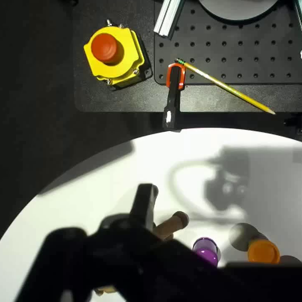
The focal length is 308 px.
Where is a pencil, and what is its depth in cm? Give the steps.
Location: (226, 87)
Opposite edges: (175, 59), (274, 114)
Span in the image = sqrt((274 - 175)^2 + (114 - 59)^2) = 113 px
True span: about 18.5 cm
Depth = focal length * true span / span in the image = 308 * 18.5 / 113 = 50.4 cm
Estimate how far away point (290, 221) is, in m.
0.55
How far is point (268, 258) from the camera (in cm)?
49.7
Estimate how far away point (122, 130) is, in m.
1.35
